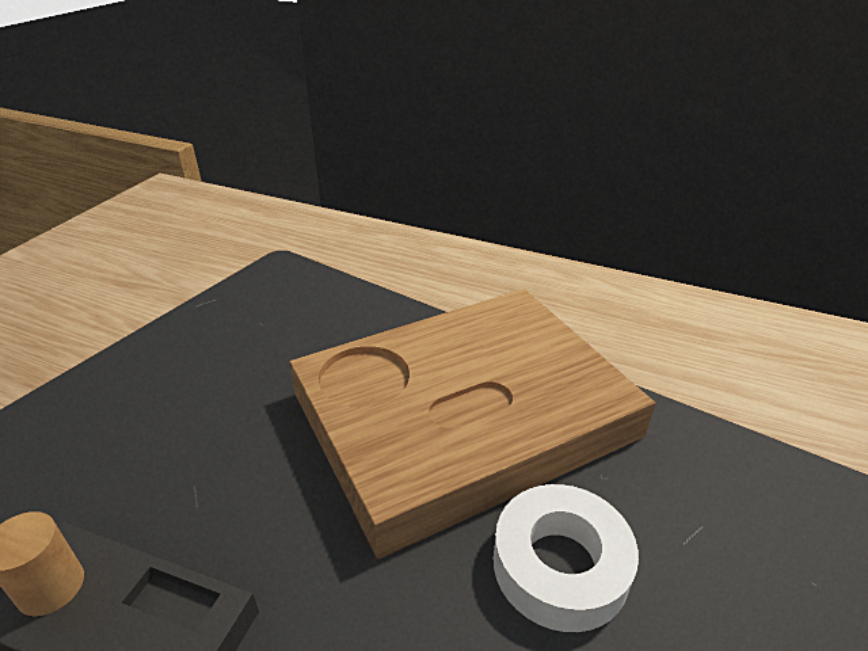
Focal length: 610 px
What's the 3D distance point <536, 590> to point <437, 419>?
10.2 centimeters
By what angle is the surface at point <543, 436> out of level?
0°
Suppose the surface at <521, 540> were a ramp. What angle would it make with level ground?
0°
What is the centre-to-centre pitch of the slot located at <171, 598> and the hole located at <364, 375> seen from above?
14.5 centimeters
